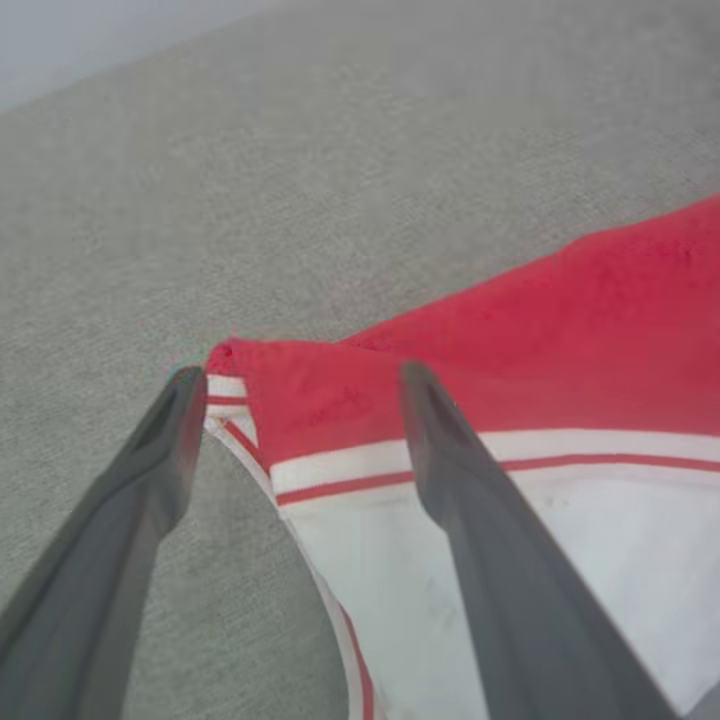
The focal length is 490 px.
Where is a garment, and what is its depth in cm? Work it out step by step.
Location: (703, 371)
Opposite edges: (578, 240), (716, 682)
Size in pixels = sqrt((716 - 578)**2 + (682 - 240)**2) = 463 px
Physical size ~ 17.9 cm
Distance = focal length * physical size / size in pixels = 490 * 17.9 / 463 = 18.9 cm
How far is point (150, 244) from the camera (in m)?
0.246
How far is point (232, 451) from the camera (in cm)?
19.4
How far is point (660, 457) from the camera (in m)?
0.179
